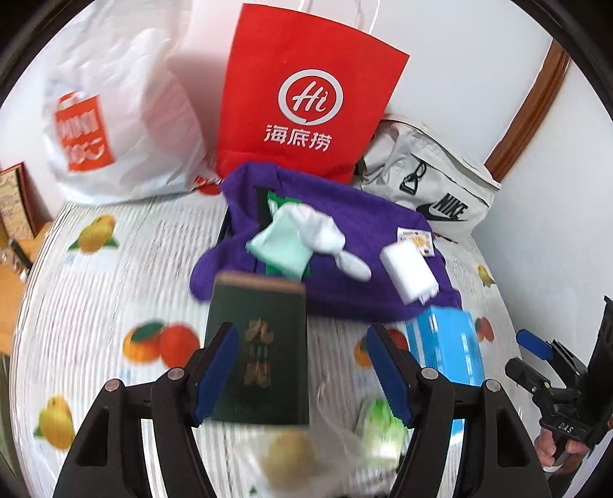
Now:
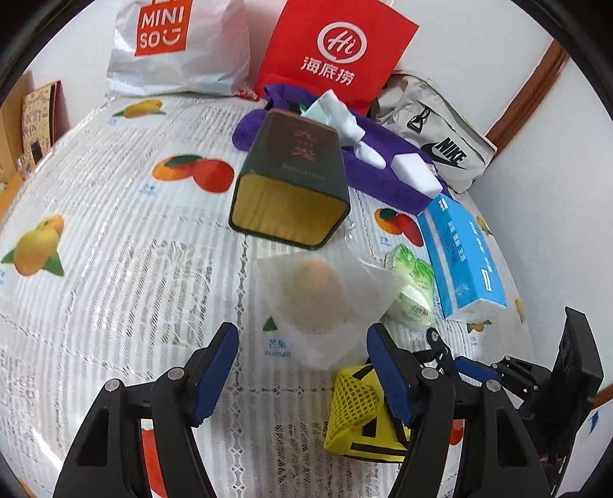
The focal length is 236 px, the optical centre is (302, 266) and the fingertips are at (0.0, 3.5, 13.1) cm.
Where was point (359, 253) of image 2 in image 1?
[331, 415]
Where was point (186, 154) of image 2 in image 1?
[148, 322]
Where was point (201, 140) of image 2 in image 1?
[160, 290]
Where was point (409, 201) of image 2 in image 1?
[397, 312]
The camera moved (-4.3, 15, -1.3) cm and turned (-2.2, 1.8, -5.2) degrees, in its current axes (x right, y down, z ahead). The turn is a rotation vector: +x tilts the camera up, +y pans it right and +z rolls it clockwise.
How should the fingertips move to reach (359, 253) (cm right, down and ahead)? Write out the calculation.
Match in image 1: (331, 415)
Lens distortion: too large to triangulate
Depth by eye: about 22.3 cm
Right of the camera = (x - centre x) * depth / focal length = (359 - 302) * 22.3 / 236 = 5.4 cm
Down from the camera = (y - centre y) * depth / focal length = (253 - 266) * 22.3 / 236 = -1.2 cm
Offset = (right, down, depth) - fingertips = (5.4, -1.2, 22.3) - (0.0, 3.5, 13.1) = (5.4, -4.7, 9.2) cm
Between the fingers? no
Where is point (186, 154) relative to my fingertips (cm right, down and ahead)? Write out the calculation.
Match in image 1: (148, 322)
Lens distortion: too large to triangulate
Depth by eye: about 20.5 cm
Right of the camera: about -12.2 cm
Down from the camera: about -11.7 cm
Offset = (right, down, depth) - fingertips = (-12.2, -11.7, 20.5) - (0.0, 3.5, 13.1) = (-12.2, -15.2, 7.4) cm
Between the fingers? no
